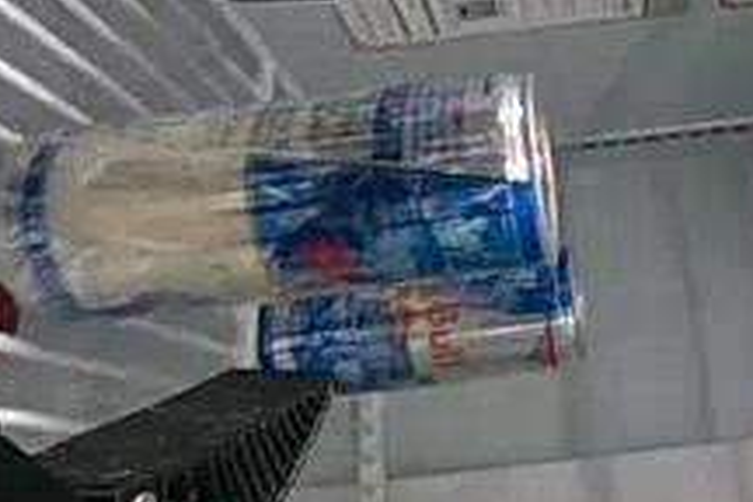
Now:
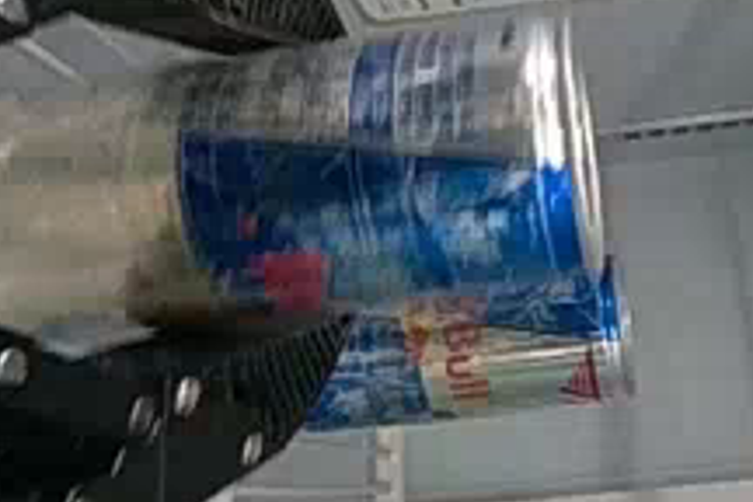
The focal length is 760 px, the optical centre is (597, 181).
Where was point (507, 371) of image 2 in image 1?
[479, 344]
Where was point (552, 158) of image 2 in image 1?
[519, 179]
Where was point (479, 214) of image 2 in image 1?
[465, 217]
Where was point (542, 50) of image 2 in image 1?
[512, 100]
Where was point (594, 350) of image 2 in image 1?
[552, 326]
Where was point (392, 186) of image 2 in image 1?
[403, 196]
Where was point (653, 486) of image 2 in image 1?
[605, 454]
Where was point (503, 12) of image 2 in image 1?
[475, 39]
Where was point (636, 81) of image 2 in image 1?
[591, 98]
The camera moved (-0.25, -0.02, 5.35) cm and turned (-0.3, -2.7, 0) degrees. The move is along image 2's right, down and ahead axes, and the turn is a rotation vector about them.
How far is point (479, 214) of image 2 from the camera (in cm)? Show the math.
Same point in image 1: (465, 217)
Lens distortion: small
Without the rotation = (465, 217) rotated by (0.3, 2.7, 0) degrees = (502, 213)
Parallax in x = 502 - 479 = 23 px
Pixels from centre = 502 - 597 = -95 px
Depth = (focal length × move right - pixels from centre × move ahead) / parallax = (760 × (-0.25) - (-95) × 5.35) / 23 = (-190 - (-508.25)) / 23 = 318.25 / 23 = 13.8 cm
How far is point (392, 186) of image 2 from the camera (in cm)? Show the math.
Same point in image 1: (403, 196)
Lens distortion: small
Without the rotation = (403, 196) rotated by (0.3, 2.7, 0) degrees = (441, 192)
Parallax in x = 441 - 392 = 49 px
Pixels from centre = 441 - 597 = -156 px
Depth = (focal length × move right - pixels from centre × move ahead) / parallax = (760 × (-0.25) - (-156) × 5.35) / 49 = (-190 - (-834.6)) / 49 = 644.6 / 49 = 13.2 cm
